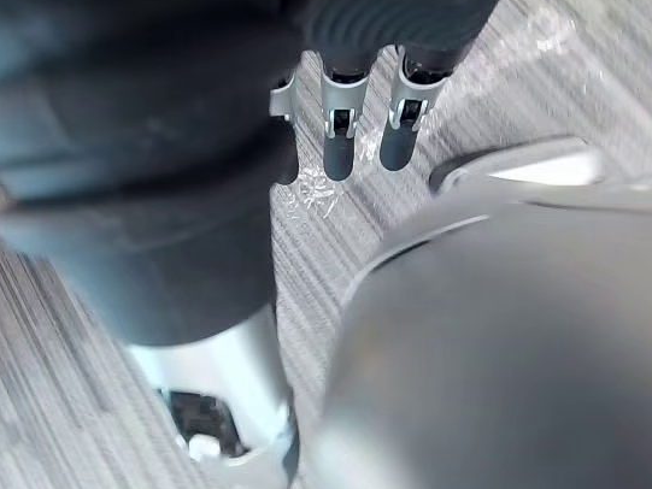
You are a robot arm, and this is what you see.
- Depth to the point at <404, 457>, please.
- 105mm
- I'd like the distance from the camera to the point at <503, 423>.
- 104mm
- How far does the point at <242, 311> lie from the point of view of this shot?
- 59mm
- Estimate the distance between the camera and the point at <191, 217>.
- 46mm
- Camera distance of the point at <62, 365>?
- 682mm
